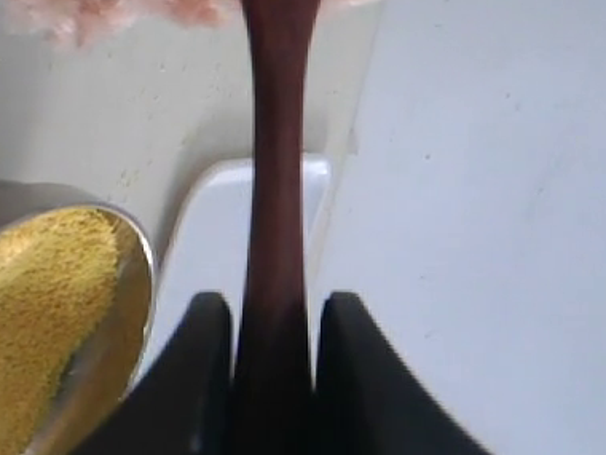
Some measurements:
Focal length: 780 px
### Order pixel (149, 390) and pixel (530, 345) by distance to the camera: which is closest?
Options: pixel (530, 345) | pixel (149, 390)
pixel (149, 390)

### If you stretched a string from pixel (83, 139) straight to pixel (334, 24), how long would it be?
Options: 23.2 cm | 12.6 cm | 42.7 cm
23.2 cm

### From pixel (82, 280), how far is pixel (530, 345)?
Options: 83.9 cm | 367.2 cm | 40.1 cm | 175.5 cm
40.1 cm

